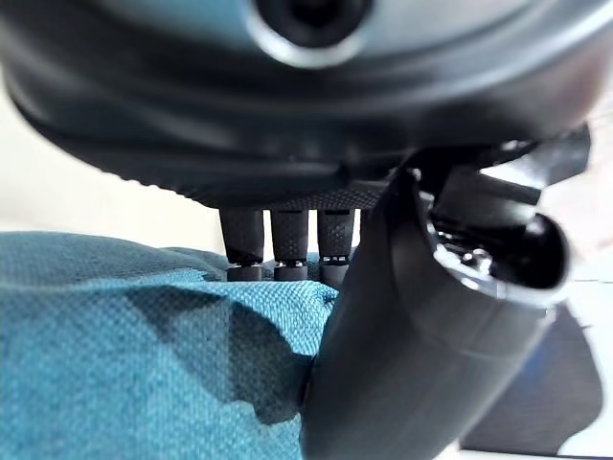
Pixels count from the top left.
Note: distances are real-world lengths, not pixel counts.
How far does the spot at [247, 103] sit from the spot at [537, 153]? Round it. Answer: 0.06 meters.
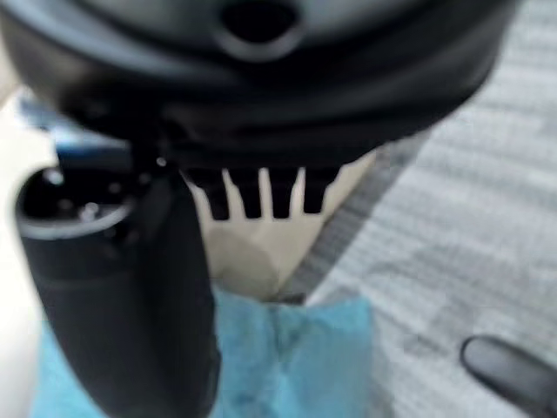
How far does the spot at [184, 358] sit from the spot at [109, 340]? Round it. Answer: 0.02 meters.
